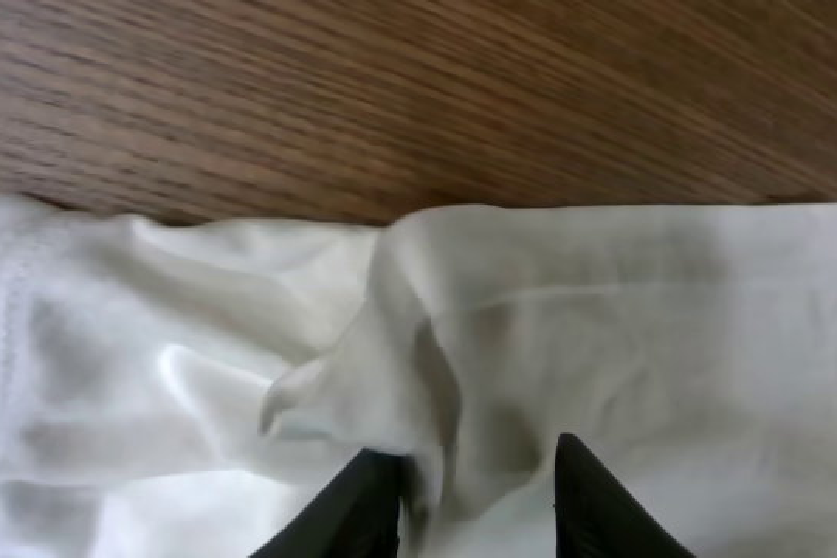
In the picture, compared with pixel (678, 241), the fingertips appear lower.
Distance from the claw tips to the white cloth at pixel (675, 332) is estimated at 68mm.
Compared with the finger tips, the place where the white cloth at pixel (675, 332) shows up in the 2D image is higher.
